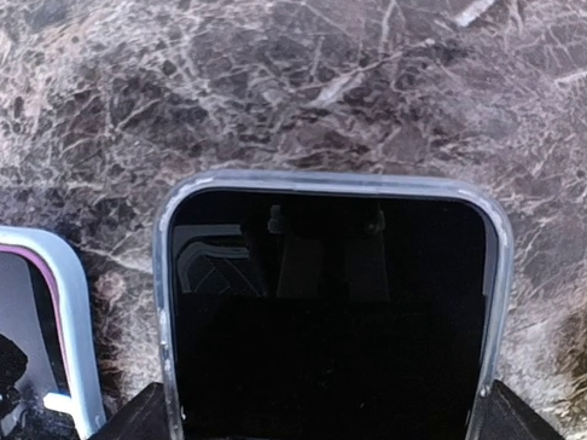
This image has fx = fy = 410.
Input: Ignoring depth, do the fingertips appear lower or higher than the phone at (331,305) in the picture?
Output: Lower
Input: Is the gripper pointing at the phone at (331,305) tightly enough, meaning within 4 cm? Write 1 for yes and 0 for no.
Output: 1
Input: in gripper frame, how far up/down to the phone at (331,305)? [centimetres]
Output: 2.9 cm up
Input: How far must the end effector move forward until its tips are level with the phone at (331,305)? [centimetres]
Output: About 0.7 cm
